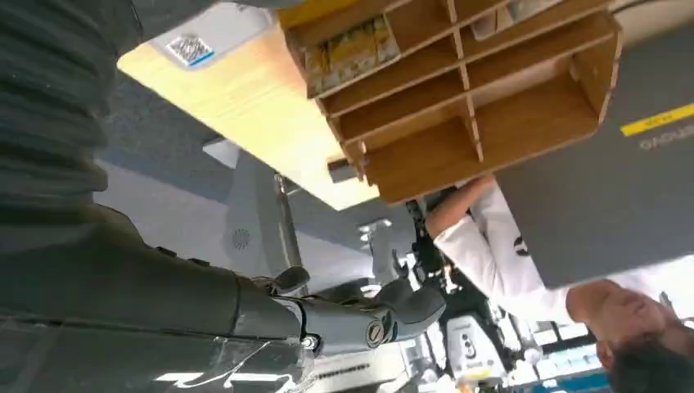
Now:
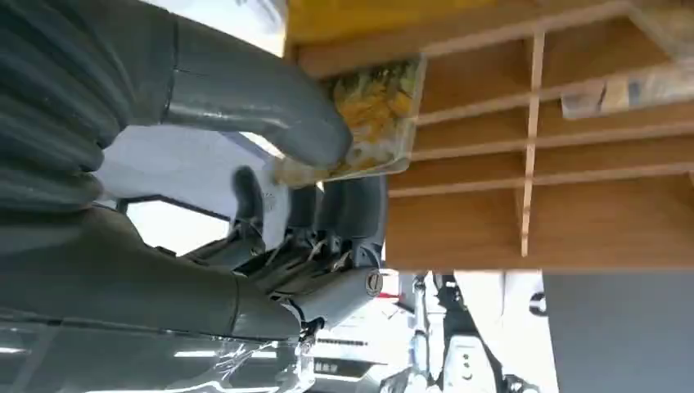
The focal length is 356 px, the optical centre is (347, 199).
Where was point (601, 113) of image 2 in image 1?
[498, 30]
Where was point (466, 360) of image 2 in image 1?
[466, 340]
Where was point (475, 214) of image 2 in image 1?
[438, 144]
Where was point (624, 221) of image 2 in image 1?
[541, 116]
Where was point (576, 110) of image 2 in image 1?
[482, 31]
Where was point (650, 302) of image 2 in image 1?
[582, 185]
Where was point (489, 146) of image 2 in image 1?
[436, 71]
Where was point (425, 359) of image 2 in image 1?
[429, 352]
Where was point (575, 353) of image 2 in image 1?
[543, 239]
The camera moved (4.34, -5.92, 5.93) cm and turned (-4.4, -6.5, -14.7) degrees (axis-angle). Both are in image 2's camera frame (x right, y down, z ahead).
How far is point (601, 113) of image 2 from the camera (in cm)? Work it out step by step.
Match in image 1: (498, 30)
Lens distortion: small
Without the rotation = (498, 30) rotated by (4.4, 6.5, 14.7) degrees = (602, 38)
Shift in y = 38 − 113 = -75 px
Pixels from centre = 38 − 199 = -161 px
Depth = (focal length × move down − pixels from centre × move ahead) / shift = (356 × (-5.92) − (-161) × 5.93) / (-75) = (-2107.52 − (-954.73)) / (-75) = -1152.79 / (-75) = 15.4 cm
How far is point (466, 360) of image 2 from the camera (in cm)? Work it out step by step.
Match in image 1: (466, 340)
Lens distortion: small
Without the rotation = (466, 340) rotated by (4.4, 6.5, 14.7) degrees = (471, 345)
Shift in y = 345 − 360 = -15 px
Pixels from centre = 345 − 199 = 146 px
Depth = (focal length × move down − pixels from centre × move ahead) / shift = (356 × (-5.92) − 146 × 5.93) / (-15) = (-2107.52 − 865.78) / (-15) = -2973.3 / (-15) = 198.2 cm
